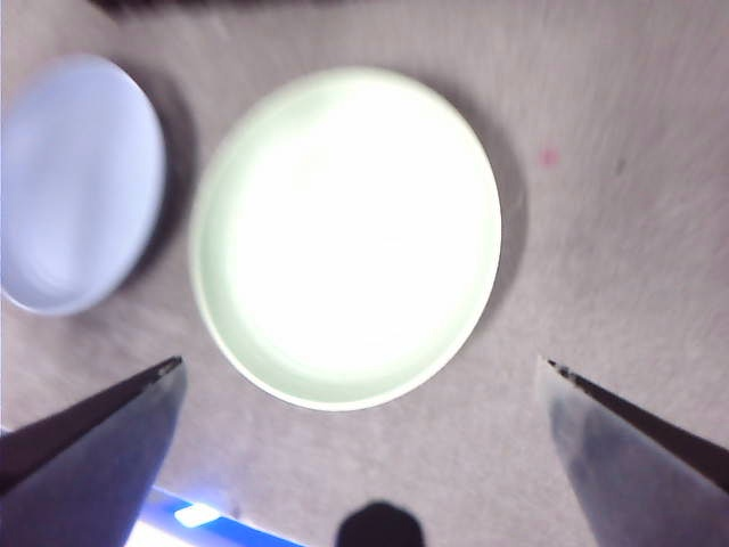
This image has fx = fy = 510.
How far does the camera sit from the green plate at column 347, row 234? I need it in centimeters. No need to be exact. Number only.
33
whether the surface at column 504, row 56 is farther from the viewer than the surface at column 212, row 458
no
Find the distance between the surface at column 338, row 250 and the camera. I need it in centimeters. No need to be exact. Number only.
33
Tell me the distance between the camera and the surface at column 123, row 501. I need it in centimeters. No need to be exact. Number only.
8
